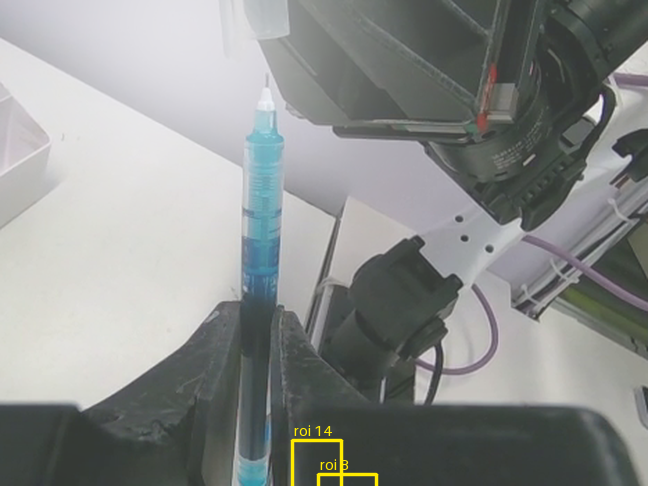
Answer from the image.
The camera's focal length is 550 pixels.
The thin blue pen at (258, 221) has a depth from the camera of 127 mm.
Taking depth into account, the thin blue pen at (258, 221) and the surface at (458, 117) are 69 mm apart.
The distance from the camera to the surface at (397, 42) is 135 mm.
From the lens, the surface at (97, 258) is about 500 mm away.
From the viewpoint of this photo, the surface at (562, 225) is 751 mm away.
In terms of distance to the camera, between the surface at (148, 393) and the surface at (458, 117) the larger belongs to the surface at (458, 117).
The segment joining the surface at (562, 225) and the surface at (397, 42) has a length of 684 mm.
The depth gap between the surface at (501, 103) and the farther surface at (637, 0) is 64 mm.
